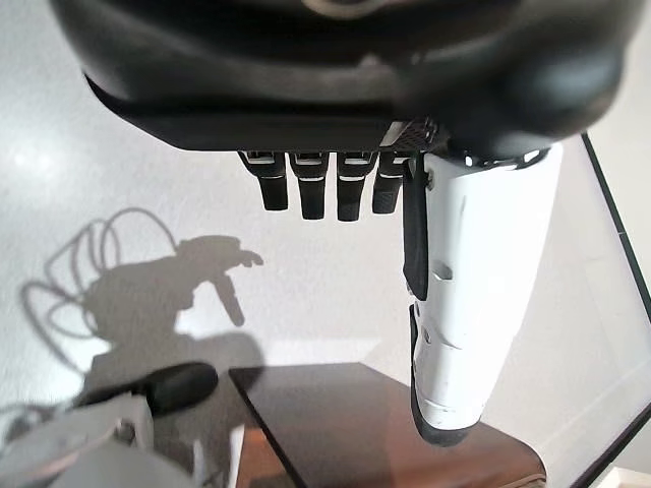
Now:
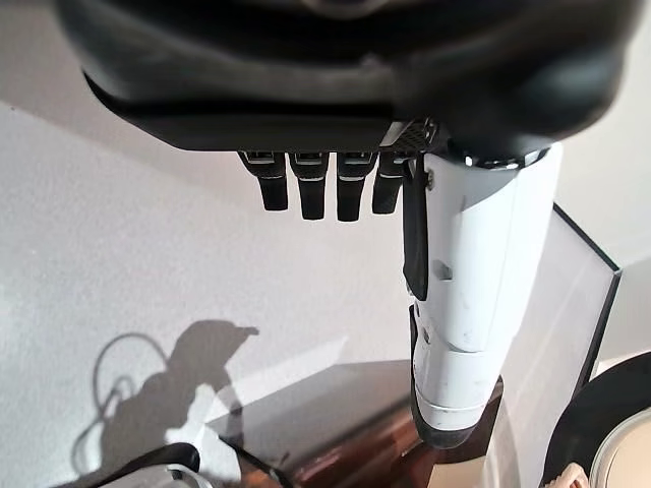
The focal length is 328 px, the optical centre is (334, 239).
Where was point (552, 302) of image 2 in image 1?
[595, 381]
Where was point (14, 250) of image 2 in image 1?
[117, 147]
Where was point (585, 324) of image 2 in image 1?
[619, 417]
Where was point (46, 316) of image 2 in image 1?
[126, 219]
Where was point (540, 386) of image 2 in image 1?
[546, 459]
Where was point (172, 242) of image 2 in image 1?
[252, 187]
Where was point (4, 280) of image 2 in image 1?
[101, 172]
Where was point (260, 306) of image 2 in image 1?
[310, 278]
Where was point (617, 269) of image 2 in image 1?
out of view
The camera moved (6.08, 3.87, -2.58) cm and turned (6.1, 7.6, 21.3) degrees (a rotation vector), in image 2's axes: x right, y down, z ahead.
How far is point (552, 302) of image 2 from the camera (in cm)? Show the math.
In image 1: (595, 381)
Lens distortion: small
Without the rotation = (595, 381) rotated by (-6.1, -7.6, -21.3) degrees = (575, 315)
Disparity in x = 575 - 552 = 23 px
Pixels from centre = 575 - 334 = 241 px
Depth = (focal length * move right - pixels from centre * move ahead) / disparity = (328 * 6.08 - 241 * (-2.58)) / 23 = (1994.24 - (-621.78)) / 23 = 2616.02 / 23 = 113.7 cm
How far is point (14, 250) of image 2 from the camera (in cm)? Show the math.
In image 1: (117, 147)
Lens distortion: small
Without the rotation = (117, 147) rotated by (-6.1, -7.6, -21.3) degrees = (37, 276)
Disparity in y = 276 - 250 = 26 px
Pixels from centre = 276 - 239 = 37 px
Depth = (focal length * move down - pixels from centre * move ahead) / disparity = (328 * 3.87 - 37 * (-2.58)) / 26 = (1269.36 - (-95.46)) / 26 = 1364.82 / 26 = 52.5 cm
